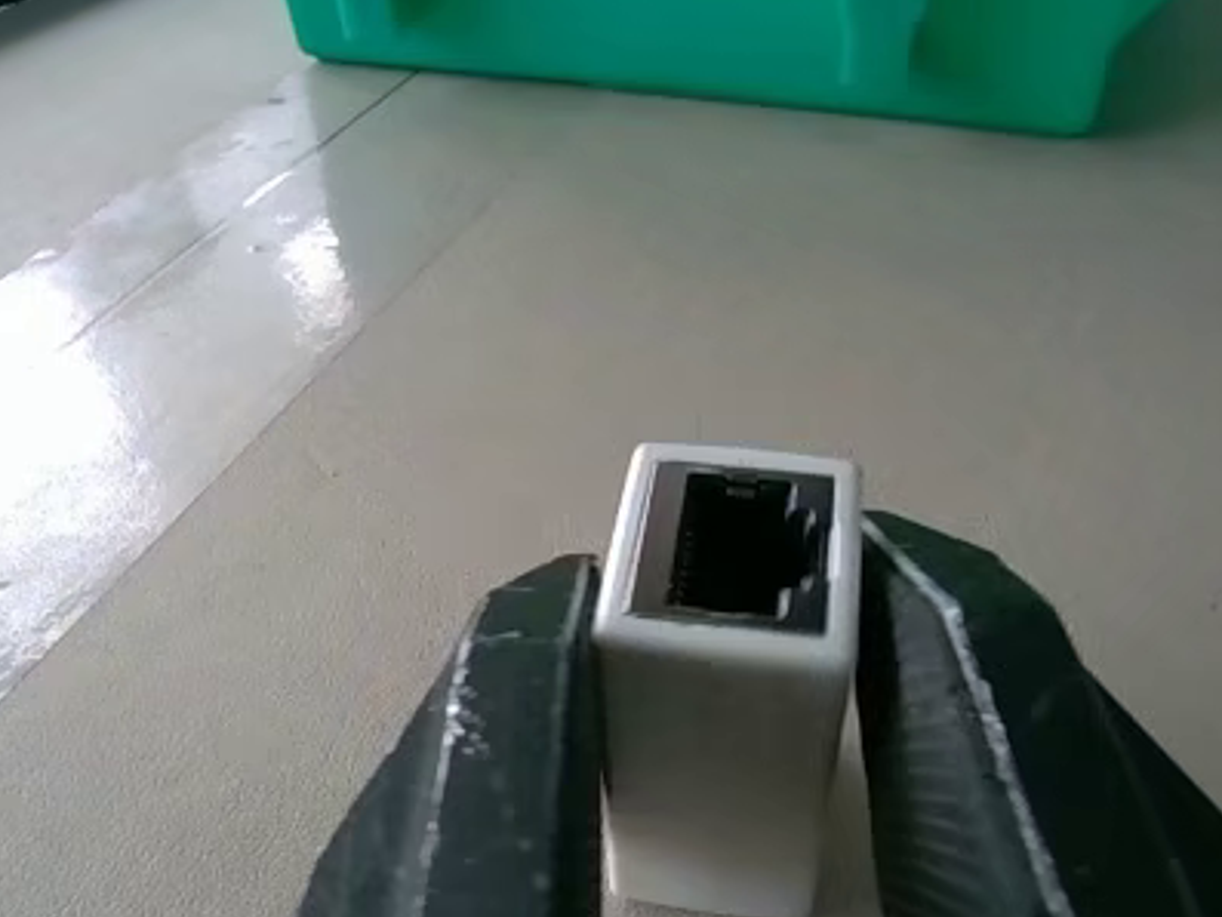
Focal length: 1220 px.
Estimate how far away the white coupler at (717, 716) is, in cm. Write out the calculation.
Real span ≈ 3.8 cm
Edges: (697, 910), (745, 451)
Span in the image = √((745 − 697)² + (910 − 451)²) = 462 px
Distance = focal length × real span ÷ span in the image = 1220 × 3.8 ÷ 462 = 10.0 cm
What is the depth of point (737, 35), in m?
0.208
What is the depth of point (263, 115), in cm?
23.0
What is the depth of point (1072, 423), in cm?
14.8
